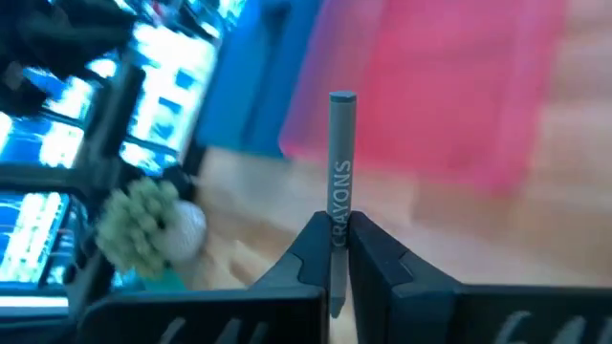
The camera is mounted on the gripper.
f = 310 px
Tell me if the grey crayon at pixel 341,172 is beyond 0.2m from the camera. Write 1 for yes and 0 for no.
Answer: 0
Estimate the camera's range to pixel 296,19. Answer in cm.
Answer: 37.1
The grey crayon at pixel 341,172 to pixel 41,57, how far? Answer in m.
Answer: 0.325
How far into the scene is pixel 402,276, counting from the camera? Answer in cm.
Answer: 6.4
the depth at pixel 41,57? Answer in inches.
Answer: 10.8
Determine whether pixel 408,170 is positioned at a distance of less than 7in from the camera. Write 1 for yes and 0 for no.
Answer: 0
